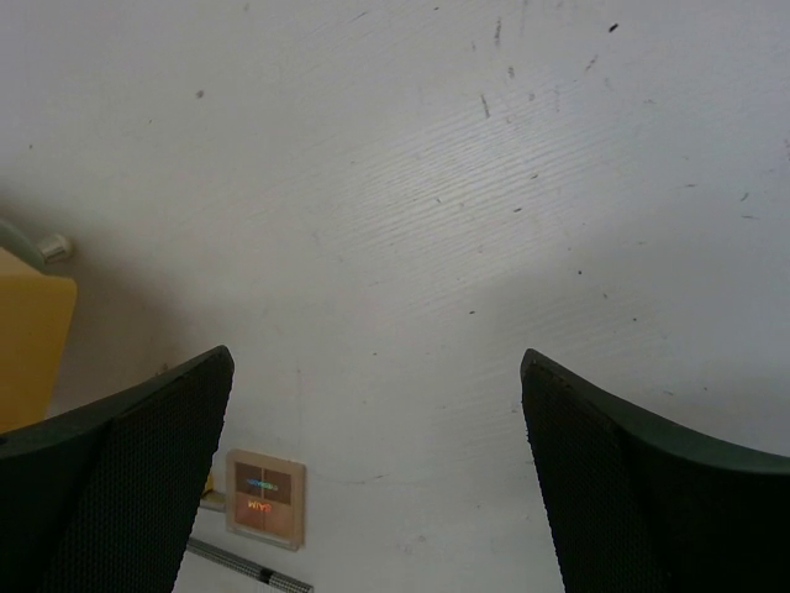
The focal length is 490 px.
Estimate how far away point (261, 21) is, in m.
0.35
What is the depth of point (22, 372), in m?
0.30
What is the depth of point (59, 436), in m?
0.08
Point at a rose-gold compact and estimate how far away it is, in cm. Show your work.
Location: (264, 498)
Edges: (264, 539), (266, 456)
Size in the image = sqrt((266 - 264)^2 + (539 - 456)^2) = 83 px
True size ≈ 6.9 cm
Depth = focal length * true size / size in the image = 490 * 6.9 / 83 = 40.7 cm
